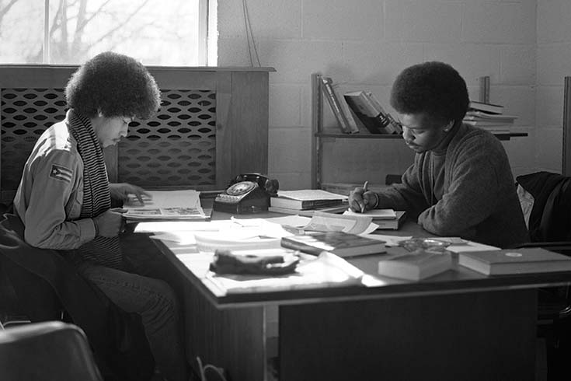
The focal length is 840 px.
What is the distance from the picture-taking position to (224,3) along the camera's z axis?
376 cm

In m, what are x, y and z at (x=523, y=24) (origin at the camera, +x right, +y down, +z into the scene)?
(1.17, -0.81, 4.13)

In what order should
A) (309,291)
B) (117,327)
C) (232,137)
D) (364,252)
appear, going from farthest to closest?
(232,137)
(117,327)
(364,252)
(309,291)

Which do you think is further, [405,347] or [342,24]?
[342,24]

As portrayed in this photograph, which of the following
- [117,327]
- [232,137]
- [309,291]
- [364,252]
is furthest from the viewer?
[232,137]

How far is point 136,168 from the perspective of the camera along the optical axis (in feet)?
11.4

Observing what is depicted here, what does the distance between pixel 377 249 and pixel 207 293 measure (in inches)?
21.7

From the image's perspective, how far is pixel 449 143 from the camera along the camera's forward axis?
280 centimetres

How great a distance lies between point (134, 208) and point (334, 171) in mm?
1406

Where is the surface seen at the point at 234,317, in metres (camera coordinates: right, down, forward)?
(-0.14, 0.34, 2.28)

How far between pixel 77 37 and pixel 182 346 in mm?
1572

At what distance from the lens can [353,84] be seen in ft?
12.9

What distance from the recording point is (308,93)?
154 inches

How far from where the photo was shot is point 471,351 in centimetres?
202

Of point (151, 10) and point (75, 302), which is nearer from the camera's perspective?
point (75, 302)

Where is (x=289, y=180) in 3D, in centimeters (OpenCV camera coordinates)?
(2, -5, 394)

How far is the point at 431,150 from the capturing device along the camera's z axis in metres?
2.87

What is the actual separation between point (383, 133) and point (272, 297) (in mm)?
2100

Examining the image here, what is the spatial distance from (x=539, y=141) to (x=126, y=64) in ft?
7.40

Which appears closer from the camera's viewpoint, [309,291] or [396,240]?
[309,291]

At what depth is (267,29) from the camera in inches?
151

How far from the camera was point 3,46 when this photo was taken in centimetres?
366

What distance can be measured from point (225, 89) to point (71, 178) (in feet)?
3.83
